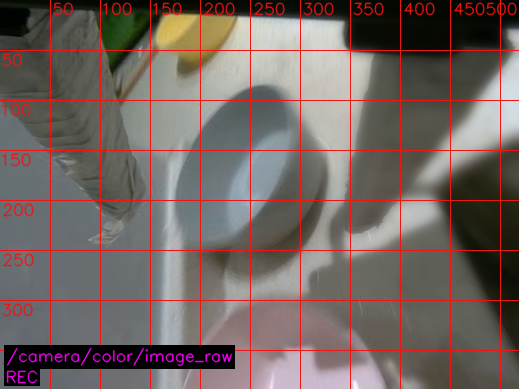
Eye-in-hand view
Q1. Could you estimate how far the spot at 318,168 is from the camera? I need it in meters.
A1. 0.236

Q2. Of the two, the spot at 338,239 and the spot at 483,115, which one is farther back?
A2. spot at 338,239

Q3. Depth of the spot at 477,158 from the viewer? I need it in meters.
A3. 0.181

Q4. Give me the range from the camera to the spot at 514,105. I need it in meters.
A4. 0.176

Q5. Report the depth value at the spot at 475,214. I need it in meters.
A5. 0.178

